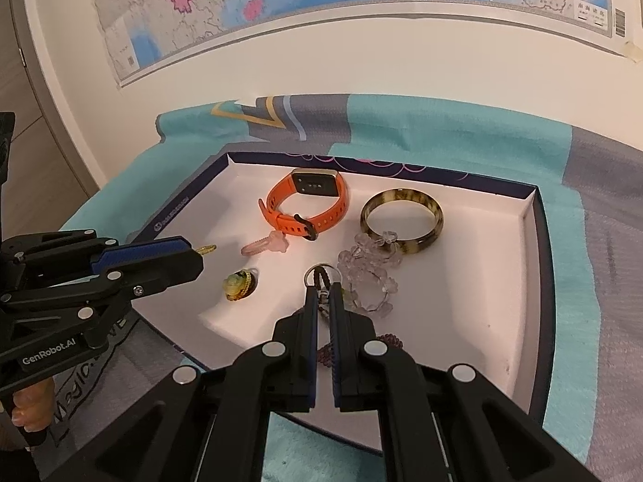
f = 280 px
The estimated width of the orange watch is 6.6 cm.
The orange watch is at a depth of 23.7 cm.
